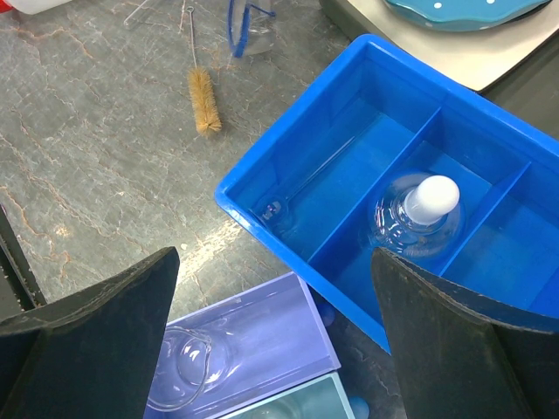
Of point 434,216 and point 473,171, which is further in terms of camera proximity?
point 473,171

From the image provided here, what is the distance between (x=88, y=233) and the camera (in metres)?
0.366

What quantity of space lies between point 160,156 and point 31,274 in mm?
186

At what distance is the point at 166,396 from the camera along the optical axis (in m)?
0.305

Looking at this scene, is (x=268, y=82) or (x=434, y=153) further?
(x=268, y=82)

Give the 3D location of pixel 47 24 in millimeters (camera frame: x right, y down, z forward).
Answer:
(-314, -254, 462)

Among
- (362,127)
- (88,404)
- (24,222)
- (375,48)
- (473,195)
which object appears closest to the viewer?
(88,404)

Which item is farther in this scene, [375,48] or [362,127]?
[362,127]

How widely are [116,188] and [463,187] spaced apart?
360mm

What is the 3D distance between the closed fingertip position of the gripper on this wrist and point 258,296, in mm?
154

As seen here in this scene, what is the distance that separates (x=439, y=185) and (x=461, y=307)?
0.160 metres

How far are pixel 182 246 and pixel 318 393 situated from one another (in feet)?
0.615

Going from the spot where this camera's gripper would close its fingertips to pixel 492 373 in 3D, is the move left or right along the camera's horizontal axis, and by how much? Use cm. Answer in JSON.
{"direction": "right", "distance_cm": 4.4}

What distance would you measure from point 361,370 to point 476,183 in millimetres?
204

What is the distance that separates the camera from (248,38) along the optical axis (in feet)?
1.354

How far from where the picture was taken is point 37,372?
63 millimetres

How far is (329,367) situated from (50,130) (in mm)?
413

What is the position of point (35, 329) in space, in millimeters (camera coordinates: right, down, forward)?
(-49, 24, 68)

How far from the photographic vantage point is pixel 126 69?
0.423 metres

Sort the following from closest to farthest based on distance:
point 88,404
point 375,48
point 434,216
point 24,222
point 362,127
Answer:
point 88,404 → point 434,216 → point 375,48 → point 362,127 → point 24,222

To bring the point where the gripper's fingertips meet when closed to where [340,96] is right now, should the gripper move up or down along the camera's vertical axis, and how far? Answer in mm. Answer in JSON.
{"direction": "up", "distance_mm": 128}

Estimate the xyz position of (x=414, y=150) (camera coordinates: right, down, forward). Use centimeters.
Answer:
(13.6, -6.0, 33.9)

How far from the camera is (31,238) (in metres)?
0.373

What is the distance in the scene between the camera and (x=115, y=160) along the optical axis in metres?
0.387

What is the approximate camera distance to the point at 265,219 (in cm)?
32.5

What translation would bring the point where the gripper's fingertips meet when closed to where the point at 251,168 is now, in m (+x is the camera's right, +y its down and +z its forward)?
(-0.019, -0.054, 0.126)

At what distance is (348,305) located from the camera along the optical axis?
0.232 metres
